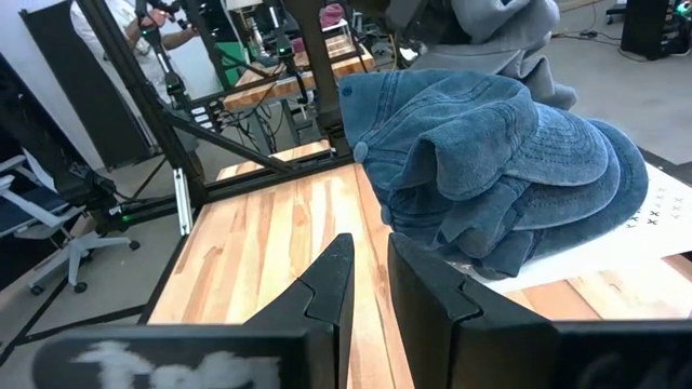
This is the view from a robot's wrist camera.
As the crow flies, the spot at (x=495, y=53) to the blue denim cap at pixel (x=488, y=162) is 0.20 metres.
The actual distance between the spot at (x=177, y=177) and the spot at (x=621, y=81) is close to 3.08 metres.
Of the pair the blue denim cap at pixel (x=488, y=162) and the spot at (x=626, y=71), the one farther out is the spot at (x=626, y=71).
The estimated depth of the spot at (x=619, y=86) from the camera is 2.50 metres.
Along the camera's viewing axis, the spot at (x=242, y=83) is 1.96 metres out.
